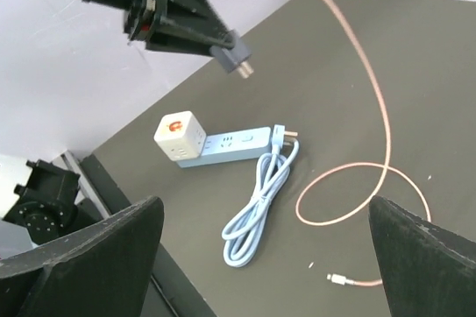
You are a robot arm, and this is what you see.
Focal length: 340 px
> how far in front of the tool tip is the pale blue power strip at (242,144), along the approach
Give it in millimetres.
The gripper's remaining advance to be level with the pale blue power strip at (242,144) is 284 millimetres.
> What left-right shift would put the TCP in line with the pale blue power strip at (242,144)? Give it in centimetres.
The lateral offset of the pale blue power strip at (242,144) from the gripper fingertips is 4.6 centimetres left.
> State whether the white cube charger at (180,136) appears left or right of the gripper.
The side of the gripper that the white cube charger at (180,136) is on is the left.
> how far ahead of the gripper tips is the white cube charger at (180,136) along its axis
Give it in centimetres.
The along-axis distance from the fingertips to the white cube charger at (180,136) works out to 27.7 centimetres.
